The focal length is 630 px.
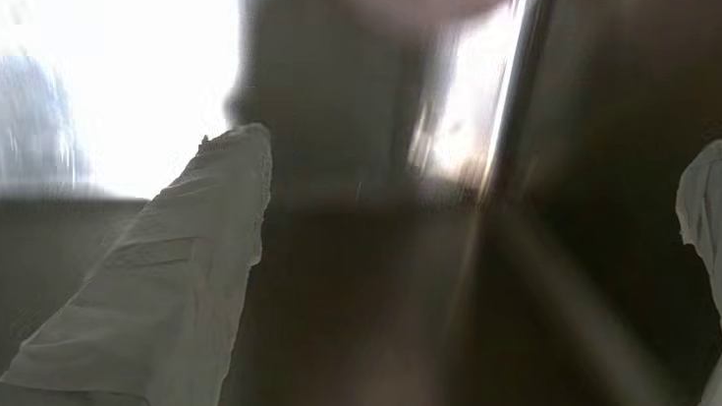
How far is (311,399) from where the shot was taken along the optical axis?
280 millimetres

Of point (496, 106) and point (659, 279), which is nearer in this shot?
point (659, 279)

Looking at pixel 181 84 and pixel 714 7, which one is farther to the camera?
pixel 181 84

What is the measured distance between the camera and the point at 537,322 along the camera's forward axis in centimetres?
31.7

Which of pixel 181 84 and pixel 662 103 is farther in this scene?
pixel 181 84

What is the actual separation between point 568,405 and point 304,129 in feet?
0.678

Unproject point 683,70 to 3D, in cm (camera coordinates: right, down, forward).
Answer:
(12.9, -5.3, 24.0)

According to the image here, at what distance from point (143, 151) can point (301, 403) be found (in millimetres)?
172

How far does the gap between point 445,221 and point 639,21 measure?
0.165 metres

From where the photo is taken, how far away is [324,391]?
28.2cm

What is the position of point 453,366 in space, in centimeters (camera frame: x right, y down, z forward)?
(4.4, 7.6, 29.3)

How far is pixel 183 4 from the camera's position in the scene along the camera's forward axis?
33.2 centimetres

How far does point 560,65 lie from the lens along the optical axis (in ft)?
1.080

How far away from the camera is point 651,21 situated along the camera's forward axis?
0.255 m

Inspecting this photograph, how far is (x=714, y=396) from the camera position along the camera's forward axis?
0.240 metres

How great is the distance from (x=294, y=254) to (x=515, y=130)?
5.93 inches

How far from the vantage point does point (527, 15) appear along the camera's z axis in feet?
1.165

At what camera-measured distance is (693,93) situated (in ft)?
0.773

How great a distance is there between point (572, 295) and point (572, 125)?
0.089 metres

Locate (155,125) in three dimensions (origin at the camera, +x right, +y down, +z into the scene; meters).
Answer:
(-0.112, -0.043, 0.358)
